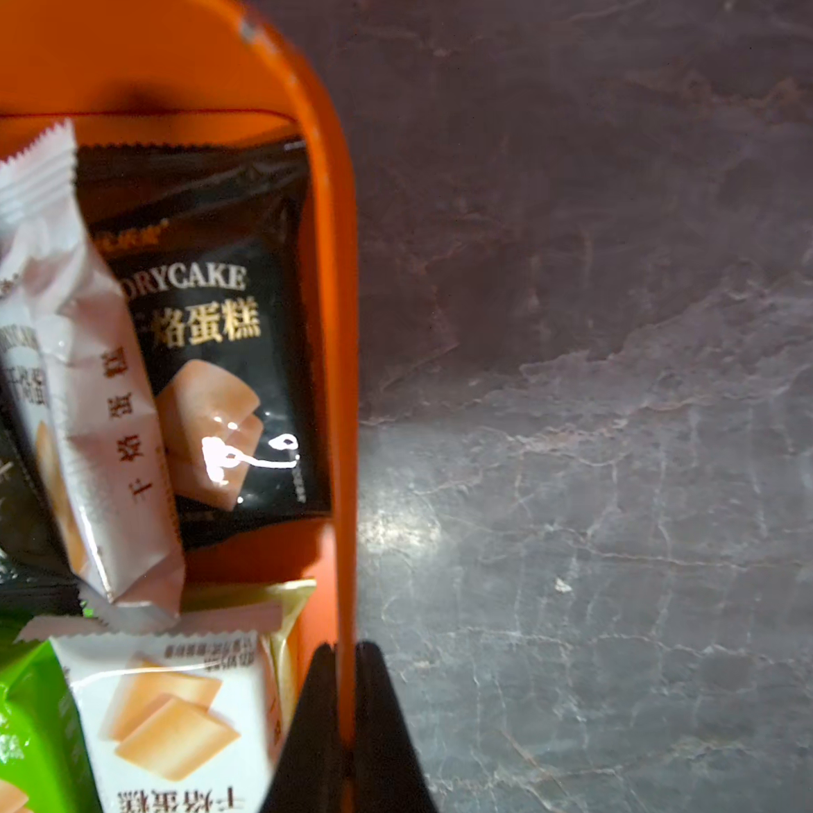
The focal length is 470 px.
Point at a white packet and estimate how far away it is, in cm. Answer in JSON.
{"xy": [56, 316], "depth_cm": 8.3}
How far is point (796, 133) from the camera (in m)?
0.125
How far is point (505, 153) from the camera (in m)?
0.128
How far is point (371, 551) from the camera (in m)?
0.161
